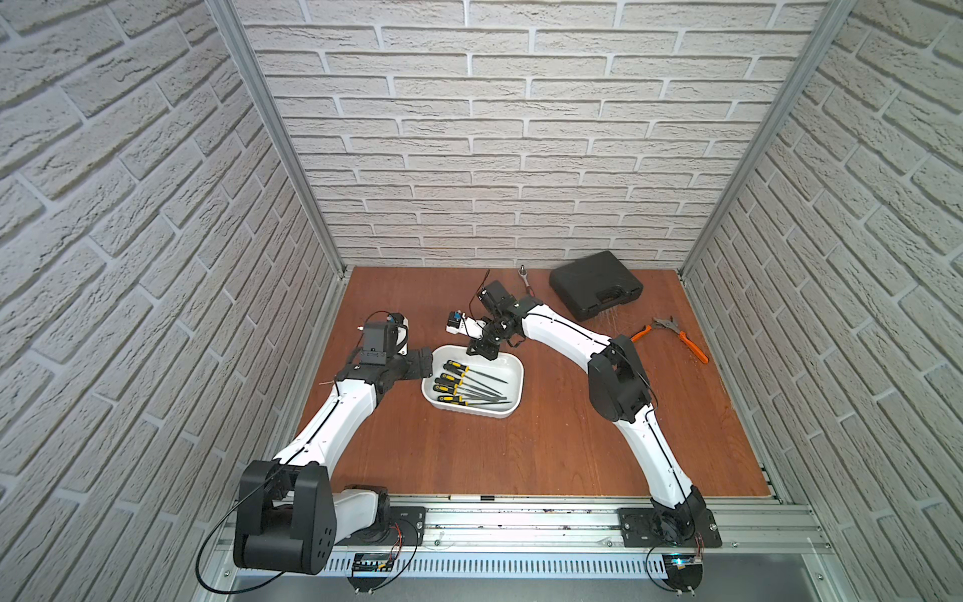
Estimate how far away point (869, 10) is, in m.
0.662
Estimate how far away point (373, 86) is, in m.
0.831
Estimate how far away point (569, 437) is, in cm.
87.7
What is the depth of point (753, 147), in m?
0.918
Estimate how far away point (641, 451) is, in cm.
64.1
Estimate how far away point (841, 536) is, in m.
0.713
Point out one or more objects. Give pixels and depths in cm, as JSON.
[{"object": "aluminium base rail", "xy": [524, 541], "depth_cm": 75.2}, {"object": "black plastic tool case", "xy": [588, 287], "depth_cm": 113.9}]
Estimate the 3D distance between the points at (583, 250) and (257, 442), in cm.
105.4
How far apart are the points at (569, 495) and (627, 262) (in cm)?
78.0
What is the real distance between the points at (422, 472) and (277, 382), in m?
0.445
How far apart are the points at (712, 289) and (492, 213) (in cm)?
71.9
